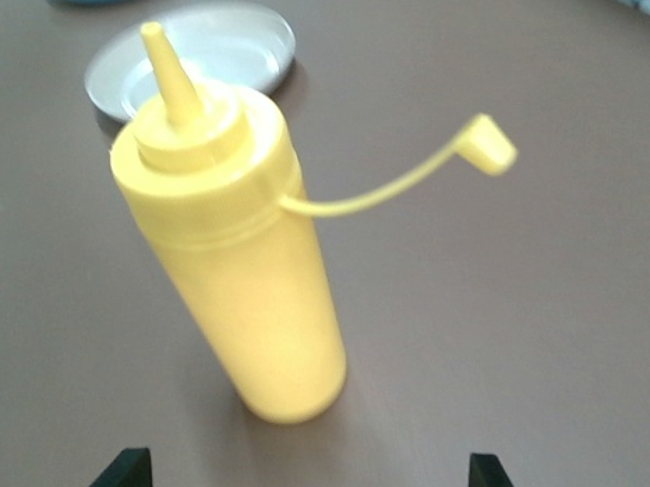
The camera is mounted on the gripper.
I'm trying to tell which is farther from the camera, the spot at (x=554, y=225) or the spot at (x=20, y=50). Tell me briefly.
The spot at (x=20, y=50), it's more distant.
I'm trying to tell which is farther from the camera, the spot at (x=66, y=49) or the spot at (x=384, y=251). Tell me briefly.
The spot at (x=66, y=49), it's more distant.
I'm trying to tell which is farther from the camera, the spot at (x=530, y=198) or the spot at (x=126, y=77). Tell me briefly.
The spot at (x=126, y=77), it's more distant.
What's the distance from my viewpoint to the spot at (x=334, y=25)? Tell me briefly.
Roughly 0.571 m.
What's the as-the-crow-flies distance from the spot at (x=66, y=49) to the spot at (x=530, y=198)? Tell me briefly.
Best guess: 0.541 m.
